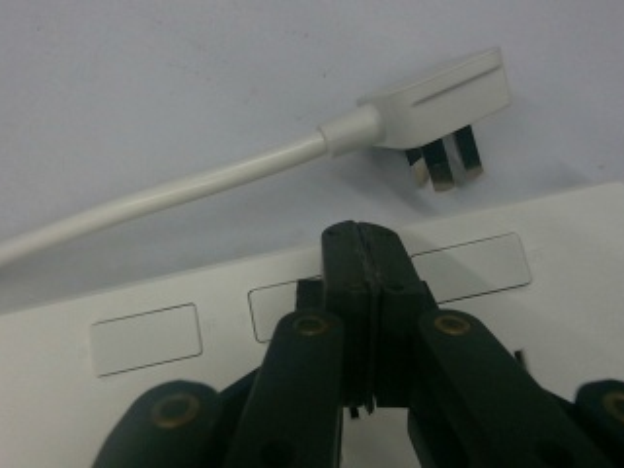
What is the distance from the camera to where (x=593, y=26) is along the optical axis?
14.6cm

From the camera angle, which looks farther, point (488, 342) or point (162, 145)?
point (162, 145)

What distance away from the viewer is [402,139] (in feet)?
0.37

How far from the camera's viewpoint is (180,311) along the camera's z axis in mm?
114

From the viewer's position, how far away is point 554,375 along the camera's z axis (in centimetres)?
10.4

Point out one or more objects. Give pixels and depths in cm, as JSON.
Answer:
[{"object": "plug", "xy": [435, 108], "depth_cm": 10.9}]

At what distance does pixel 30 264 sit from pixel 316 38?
0.13m

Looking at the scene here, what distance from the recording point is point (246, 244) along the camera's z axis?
0.463 feet

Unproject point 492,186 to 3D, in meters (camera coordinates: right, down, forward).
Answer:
(0.059, -0.016, 0.138)

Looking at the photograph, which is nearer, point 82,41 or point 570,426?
point 570,426

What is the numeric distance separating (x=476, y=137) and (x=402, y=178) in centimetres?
2.9

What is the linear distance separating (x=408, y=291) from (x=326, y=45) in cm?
11.2

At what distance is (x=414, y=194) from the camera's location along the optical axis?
14.0 centimetres

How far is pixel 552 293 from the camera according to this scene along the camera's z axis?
0.353 ft

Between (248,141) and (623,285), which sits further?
(248,141)

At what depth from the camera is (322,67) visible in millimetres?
151

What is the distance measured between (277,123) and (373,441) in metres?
0.10

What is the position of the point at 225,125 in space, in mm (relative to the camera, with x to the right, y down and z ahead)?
(-31, -38, 150)
